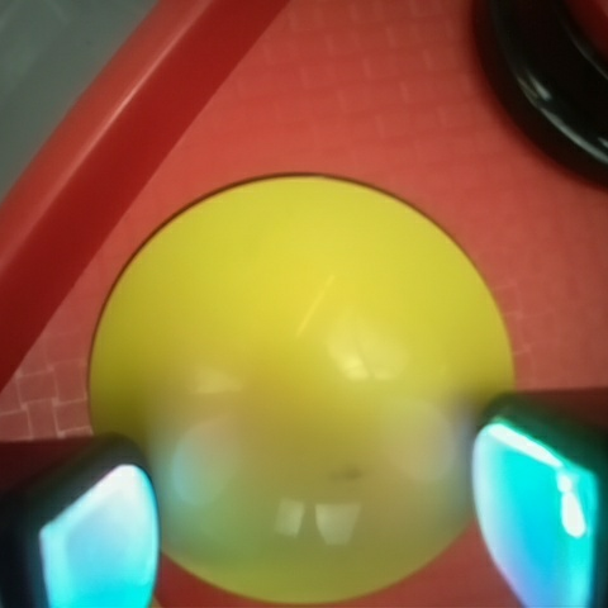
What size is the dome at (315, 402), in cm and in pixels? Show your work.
True size ≈ 6.9 cm
Edge pixels: (201, 200), (412, 573)
Apparent size = √((412 - 201)² + (573 - 200)²) = 429 px
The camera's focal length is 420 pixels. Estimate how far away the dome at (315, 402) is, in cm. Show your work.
Distance = focal length · true size / apparent size = 420 · 6.9 / 429 = 6.8 cm
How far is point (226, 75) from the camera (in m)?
0.10
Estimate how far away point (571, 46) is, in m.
0.09
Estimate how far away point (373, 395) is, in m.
0.06
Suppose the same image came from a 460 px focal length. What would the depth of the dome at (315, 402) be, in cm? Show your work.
Distance = focal length · true size / apparent size = 460 · 6.9 / 429 = 7.4 cm
